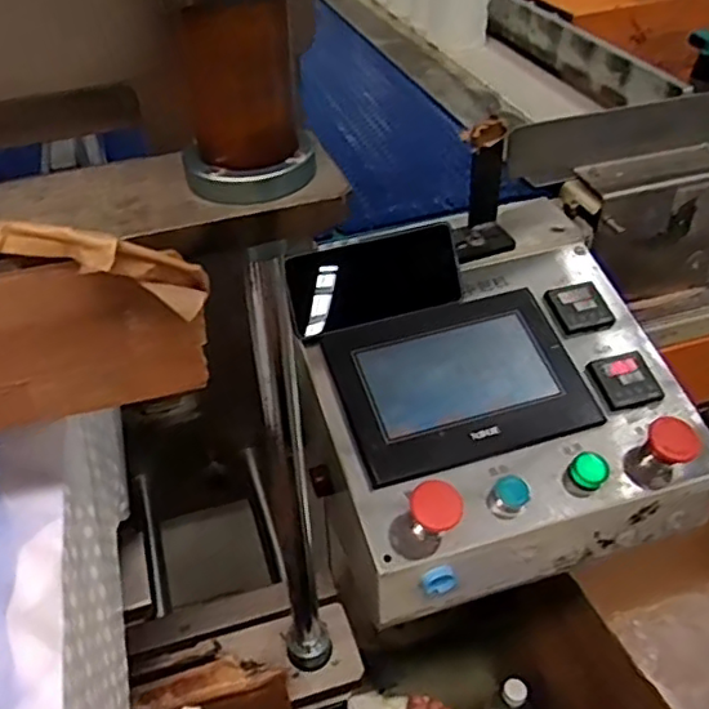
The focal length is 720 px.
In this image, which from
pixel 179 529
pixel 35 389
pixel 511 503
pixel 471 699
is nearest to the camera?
pixel 35 389

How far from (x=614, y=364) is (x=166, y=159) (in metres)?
0.478

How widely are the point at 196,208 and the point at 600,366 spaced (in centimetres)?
47.8

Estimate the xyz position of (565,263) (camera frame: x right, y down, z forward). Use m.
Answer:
(0.209, -0.091, 0.730)

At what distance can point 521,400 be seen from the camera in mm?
627

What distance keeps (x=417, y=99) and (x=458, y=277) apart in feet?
1.454

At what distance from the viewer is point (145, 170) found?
30.1 centimetres

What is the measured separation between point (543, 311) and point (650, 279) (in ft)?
0.869

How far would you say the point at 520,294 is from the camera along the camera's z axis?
2.261 feet

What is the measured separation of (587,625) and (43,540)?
0.742 meters

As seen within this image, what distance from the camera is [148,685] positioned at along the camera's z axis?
485 millimetres

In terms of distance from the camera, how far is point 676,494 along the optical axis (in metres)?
0.616

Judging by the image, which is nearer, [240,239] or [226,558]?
[240,239]

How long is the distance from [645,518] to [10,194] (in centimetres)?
56.0

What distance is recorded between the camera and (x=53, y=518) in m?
0.344

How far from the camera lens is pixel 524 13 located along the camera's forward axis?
1077mm

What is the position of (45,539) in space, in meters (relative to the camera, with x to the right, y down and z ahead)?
(-0.146, 0.087, 0.336)

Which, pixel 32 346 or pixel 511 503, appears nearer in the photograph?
pixel 32 346

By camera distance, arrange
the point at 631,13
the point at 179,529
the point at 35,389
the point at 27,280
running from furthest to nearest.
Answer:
the point at 631,13 → the point at 179,529 → the point at 35,389 → the point at 27,280

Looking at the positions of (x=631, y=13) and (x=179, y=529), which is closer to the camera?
(x=179, y=529)

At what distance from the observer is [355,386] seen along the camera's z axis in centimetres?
62.9

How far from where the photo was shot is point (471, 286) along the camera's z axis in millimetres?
702

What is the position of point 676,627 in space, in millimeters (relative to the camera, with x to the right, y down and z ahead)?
(571, 485, 1338)
